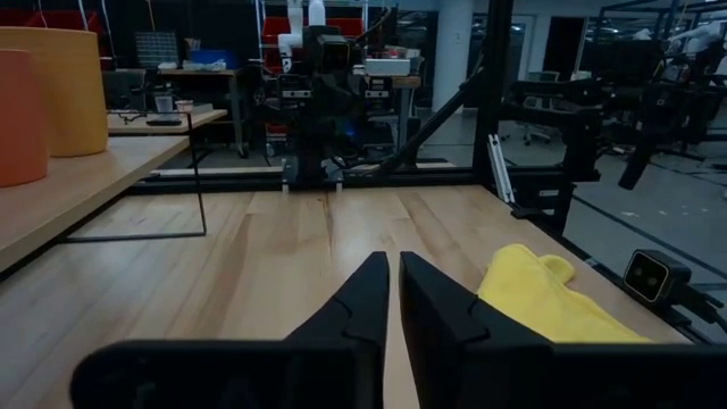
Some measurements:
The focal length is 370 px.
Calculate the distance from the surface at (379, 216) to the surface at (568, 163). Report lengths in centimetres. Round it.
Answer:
They're about 46 centimetres apart.
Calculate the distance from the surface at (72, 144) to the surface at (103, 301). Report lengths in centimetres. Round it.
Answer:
They're about 17 centimetres apart.
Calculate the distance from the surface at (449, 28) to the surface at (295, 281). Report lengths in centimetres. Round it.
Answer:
They're about 445 centimetres apart.
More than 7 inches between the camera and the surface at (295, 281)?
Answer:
Yep
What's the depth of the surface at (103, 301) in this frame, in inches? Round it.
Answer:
That's 16 inches.
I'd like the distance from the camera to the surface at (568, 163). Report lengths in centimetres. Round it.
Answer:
Close to 79 centimetres.
